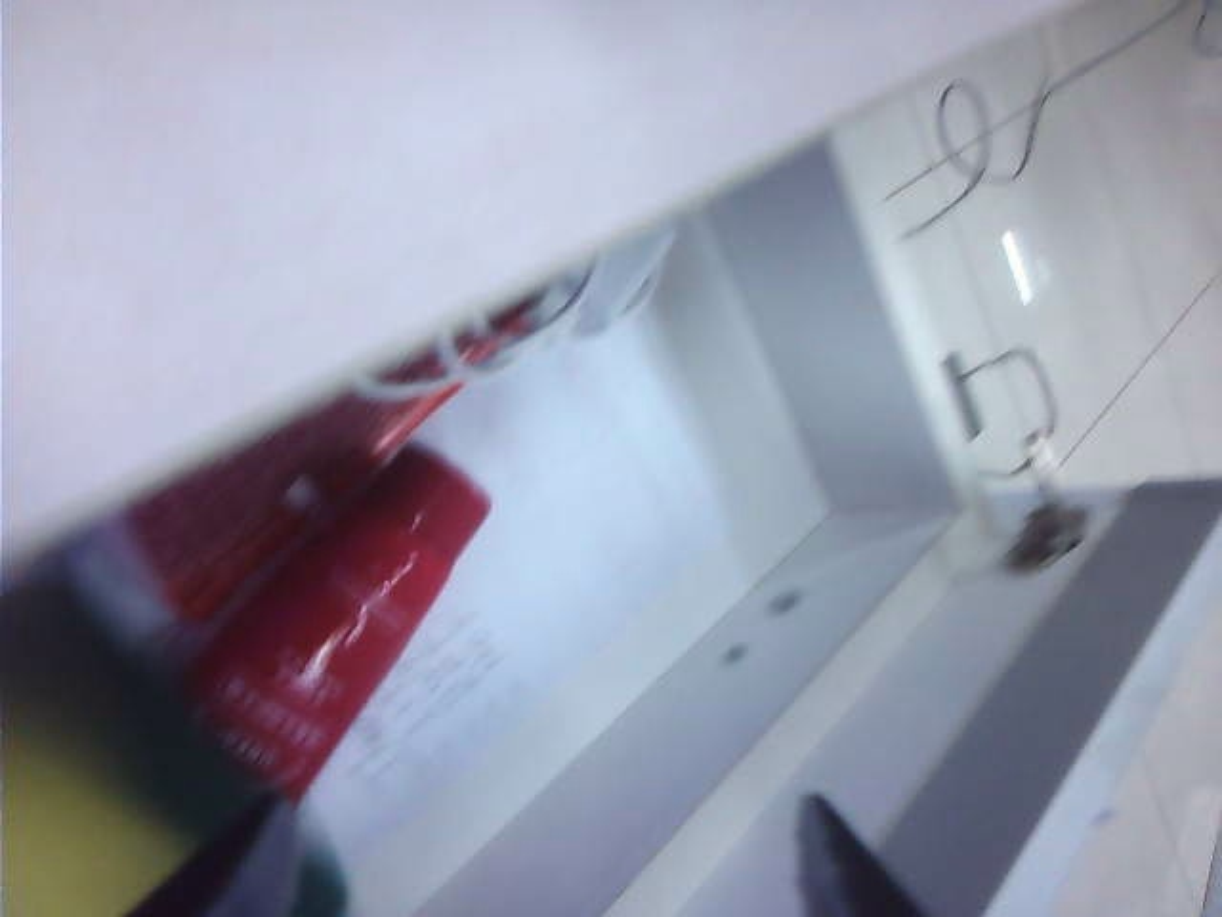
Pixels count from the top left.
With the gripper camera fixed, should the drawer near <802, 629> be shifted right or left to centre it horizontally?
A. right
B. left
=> B
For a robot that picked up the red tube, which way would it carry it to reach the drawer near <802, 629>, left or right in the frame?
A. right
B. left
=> A
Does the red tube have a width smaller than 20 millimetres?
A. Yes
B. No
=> B
